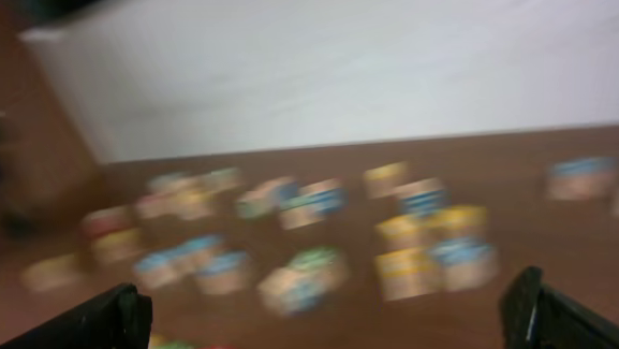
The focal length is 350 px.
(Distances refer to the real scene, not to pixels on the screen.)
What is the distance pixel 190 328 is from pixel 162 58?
632mm

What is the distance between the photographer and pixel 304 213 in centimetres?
46.5

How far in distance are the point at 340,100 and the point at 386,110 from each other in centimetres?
8.8

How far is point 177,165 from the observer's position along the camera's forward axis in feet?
2.796

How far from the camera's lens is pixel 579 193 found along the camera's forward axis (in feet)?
1.230

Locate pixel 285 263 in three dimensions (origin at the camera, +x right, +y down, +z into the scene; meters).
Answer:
(-0.028, 0.105, 0.410)

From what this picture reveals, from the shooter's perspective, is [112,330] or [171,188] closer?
[112,330]

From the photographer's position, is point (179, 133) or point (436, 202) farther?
point (179, 133)

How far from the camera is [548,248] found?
32.5cm

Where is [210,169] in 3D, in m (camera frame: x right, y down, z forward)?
(-0.218, -0.012, 0.770)

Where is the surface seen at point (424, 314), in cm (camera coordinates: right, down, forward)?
(9.9, 12.1, 29.9)

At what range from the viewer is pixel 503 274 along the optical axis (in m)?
0.313

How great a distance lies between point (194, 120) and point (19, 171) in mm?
467

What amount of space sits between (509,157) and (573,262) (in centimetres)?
21.4

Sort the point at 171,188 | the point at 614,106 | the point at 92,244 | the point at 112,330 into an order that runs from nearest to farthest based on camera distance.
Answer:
the point at 112,330
the point at 614,106
the point at 92,244
the point at 171,188

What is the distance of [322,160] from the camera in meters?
0.651

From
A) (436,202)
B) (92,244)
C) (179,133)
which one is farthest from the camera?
(179,133)

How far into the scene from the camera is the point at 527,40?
485 mm

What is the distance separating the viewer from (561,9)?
1.486 ft

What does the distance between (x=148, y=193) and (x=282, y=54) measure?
40.4 centimetres

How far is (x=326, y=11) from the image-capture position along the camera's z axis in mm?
580

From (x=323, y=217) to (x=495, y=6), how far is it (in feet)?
1.242

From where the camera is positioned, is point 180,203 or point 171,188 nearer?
point 180,203
